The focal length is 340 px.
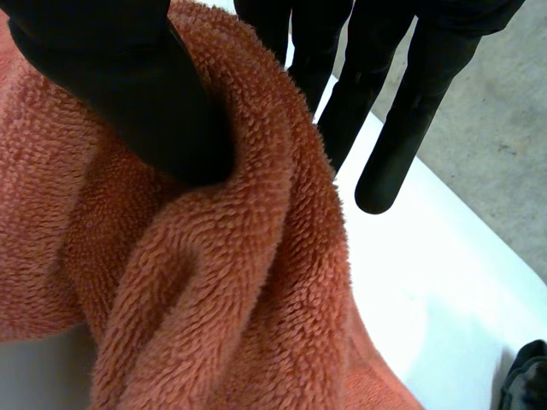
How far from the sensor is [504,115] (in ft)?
1.766

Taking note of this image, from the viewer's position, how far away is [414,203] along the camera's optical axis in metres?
0.453

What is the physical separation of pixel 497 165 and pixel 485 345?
0.366 meters

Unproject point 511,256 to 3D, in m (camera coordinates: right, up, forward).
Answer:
(0.404, -0.092, 0.559)

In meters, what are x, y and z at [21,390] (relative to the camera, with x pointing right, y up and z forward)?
(-0.096, -0.073, 0.129)

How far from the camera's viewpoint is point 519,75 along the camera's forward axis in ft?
1.685

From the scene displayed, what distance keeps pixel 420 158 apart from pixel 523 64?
0.203 metres

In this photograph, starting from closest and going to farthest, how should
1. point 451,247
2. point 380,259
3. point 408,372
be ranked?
point 408,372
point 380,259
point 451,247

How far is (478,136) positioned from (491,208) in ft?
0.429

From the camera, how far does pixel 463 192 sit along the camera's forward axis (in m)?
0.604

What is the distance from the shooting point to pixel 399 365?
23.5 cm

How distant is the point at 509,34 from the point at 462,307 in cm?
43.2

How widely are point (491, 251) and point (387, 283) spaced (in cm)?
32.6

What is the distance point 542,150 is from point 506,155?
0.153 ft

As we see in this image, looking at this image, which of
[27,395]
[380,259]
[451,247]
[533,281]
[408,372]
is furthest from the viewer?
[533,281]

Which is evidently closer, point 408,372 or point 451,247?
point 408,372

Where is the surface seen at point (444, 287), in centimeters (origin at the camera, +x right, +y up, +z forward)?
(18.0, -8.8, 34.6)

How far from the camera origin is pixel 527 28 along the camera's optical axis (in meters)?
0.493

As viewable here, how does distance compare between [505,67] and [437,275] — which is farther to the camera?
[505,67]

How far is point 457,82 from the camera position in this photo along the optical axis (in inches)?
21.98

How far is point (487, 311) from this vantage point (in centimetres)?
36.7

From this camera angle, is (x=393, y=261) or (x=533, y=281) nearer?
(x=393, y=261)

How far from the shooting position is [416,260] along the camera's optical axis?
0.350 metres
